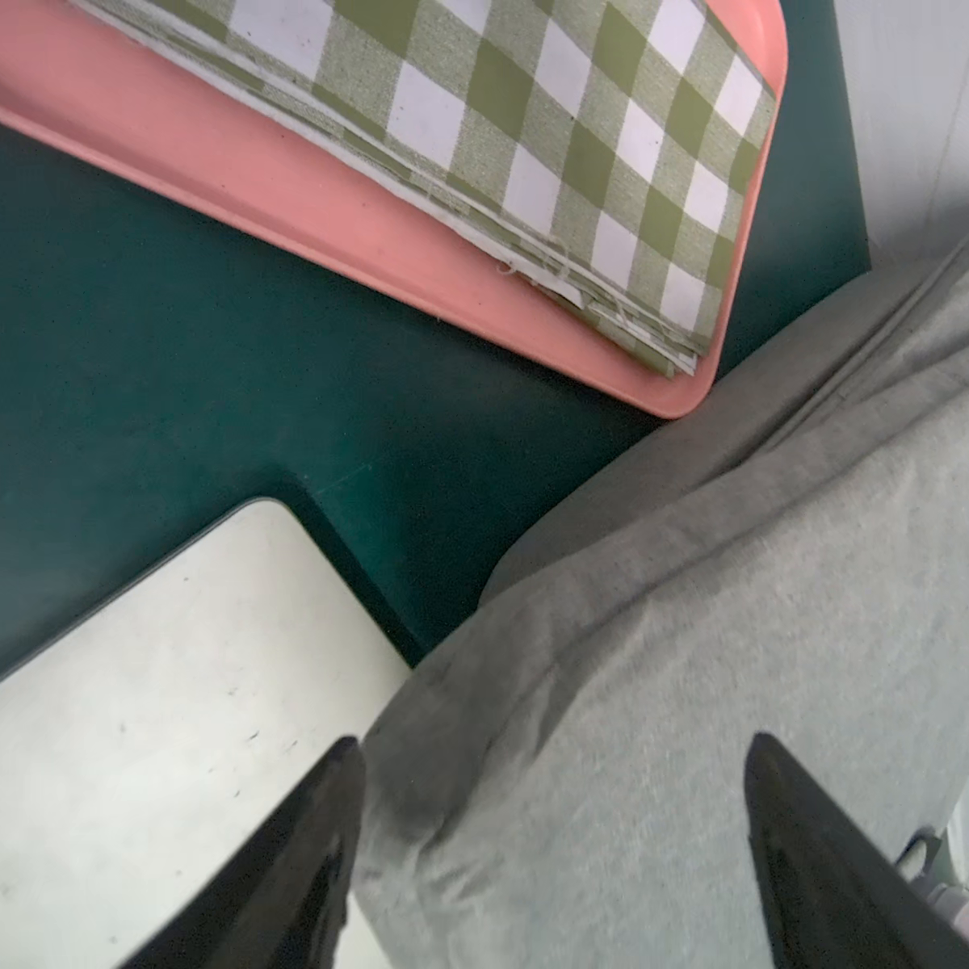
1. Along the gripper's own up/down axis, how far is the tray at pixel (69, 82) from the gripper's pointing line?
up 10.9 centimetres
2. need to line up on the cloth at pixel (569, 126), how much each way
right 0.6 centimetres; up 10.7 centimetres
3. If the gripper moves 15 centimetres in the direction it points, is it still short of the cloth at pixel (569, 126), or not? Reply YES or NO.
YES
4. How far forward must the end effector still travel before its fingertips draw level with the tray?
10.6 centimetres
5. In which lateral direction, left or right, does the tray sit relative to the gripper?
left
